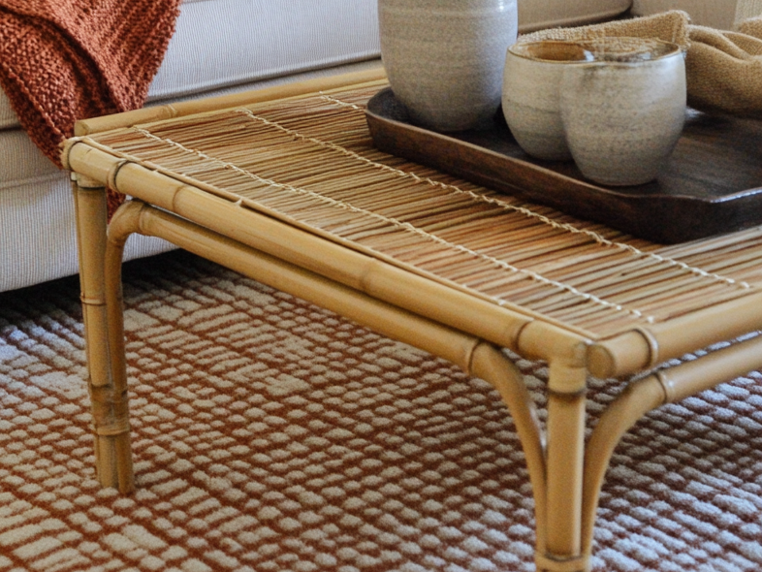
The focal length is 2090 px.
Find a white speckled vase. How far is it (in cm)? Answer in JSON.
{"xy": [447, 29], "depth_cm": 217.8}
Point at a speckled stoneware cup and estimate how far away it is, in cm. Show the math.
Position in the image: (624, 110)
Opposite edges: (599, 183), (649, 40)
Size in pixels = sqrt((649 - 599)**2 + (183 - 40)**2) = 151 px
True size ~ 14.6 cm
Depth = focal length * true size / size in pixels = 2090 * 14.6 / 151 = 202.1 cm
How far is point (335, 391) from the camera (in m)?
2.469
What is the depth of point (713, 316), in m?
1.828
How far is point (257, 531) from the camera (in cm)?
219.1
